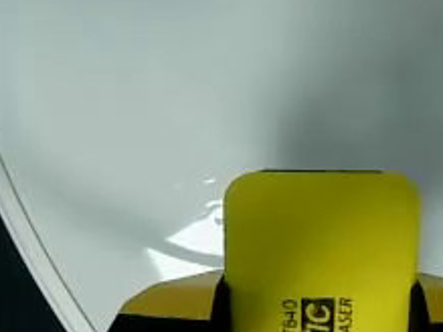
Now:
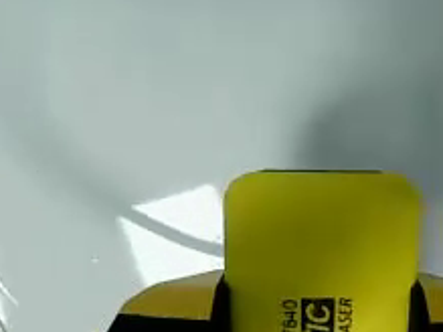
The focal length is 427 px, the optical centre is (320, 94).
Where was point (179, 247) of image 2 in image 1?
hidden
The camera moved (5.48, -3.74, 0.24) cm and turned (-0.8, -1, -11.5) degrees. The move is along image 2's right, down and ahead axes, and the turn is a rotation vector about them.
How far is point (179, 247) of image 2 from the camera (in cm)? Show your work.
Match in image 1: hidden, so can't triangulate
Estimated depth: about 17.0 cm
